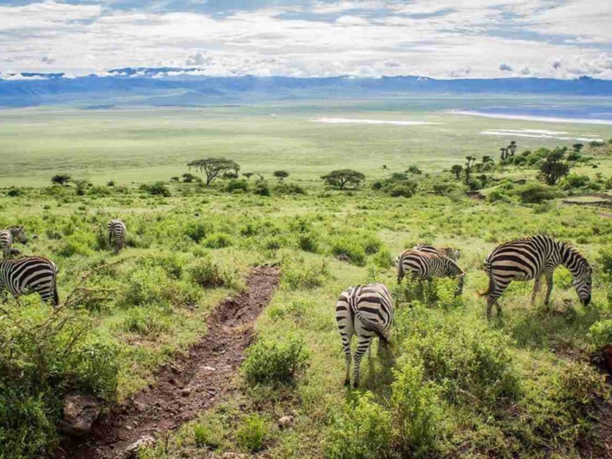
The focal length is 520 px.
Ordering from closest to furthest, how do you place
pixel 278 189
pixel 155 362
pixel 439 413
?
1. pixel 439 413
2. pixel 155 362
3. pixel 278 189

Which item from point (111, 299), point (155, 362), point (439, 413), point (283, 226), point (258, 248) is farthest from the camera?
point (283, 226)

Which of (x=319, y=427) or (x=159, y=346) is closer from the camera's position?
(x=319, y=427)

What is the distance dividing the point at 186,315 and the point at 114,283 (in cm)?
260

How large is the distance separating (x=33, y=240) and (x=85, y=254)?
3.24m

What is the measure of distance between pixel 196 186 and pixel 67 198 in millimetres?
20094

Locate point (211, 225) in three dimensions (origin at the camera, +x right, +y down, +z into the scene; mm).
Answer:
(-4040, -157, 21894)

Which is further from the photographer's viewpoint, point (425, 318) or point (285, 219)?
point (285, 219)

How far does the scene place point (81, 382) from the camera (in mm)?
7832

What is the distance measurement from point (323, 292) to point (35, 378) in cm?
805

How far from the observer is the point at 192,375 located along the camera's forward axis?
971 cm

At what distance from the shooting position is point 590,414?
806 cm

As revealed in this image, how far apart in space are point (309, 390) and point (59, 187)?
146ft

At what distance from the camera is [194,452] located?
7.48 m

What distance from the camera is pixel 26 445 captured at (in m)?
6.69

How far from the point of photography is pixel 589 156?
229 ft

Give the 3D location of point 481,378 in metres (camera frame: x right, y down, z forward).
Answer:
(2.93, 2.49, 8.65)

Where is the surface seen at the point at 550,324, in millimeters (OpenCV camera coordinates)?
(5132, 2002, 10923)

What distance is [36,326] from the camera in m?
7.69

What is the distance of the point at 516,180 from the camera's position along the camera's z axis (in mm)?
52704

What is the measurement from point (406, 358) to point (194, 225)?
45.1ft

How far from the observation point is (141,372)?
9.10 m

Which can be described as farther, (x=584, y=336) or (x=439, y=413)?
(x=584, y=336)
